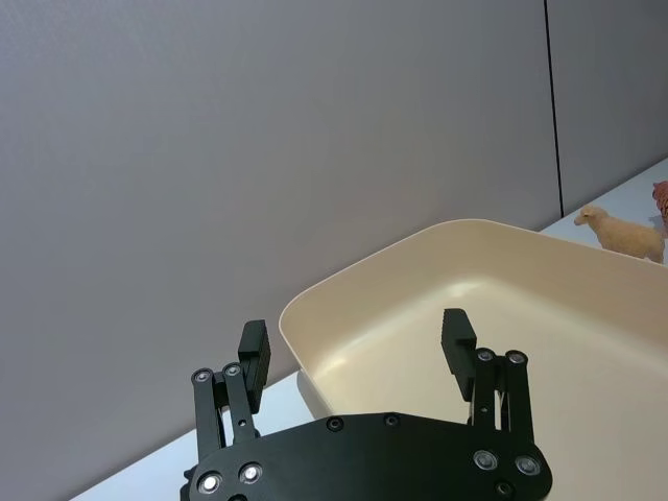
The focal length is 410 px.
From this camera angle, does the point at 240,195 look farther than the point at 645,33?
No

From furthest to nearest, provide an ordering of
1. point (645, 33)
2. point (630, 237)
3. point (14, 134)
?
point (645, 33) → point (630, 237) → point (14, 134)

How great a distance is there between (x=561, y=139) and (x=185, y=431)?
54.9cm

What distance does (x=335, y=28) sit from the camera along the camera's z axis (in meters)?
0.36

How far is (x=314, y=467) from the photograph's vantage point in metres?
0.11

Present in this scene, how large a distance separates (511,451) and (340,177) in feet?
1.04

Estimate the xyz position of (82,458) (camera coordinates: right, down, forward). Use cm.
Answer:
(-22.4, 19.0, 36.0)

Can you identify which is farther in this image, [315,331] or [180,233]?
[315,331]

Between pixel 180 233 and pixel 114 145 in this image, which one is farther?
pixel 180 233

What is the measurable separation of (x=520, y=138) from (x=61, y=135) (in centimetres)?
46.5

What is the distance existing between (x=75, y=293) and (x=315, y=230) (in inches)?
8.29

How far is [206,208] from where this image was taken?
1.155 ft

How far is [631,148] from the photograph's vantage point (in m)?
0.59

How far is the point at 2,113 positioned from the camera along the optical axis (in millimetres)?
276

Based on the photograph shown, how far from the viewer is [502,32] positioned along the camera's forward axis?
0.44 metres

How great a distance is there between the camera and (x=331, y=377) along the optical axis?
1.263 feet

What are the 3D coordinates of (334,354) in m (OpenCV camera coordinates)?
(-0.001, 0.110, 0.410)

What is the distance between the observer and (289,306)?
1.260 feet

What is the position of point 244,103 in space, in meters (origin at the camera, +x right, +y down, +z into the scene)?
(-0.076, -0.118, 0.344)

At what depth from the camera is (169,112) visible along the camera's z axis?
320 millimetres

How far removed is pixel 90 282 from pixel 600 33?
621 millimetres

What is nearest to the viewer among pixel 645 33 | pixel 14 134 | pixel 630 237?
pixel 14 134

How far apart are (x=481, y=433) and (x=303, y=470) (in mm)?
51
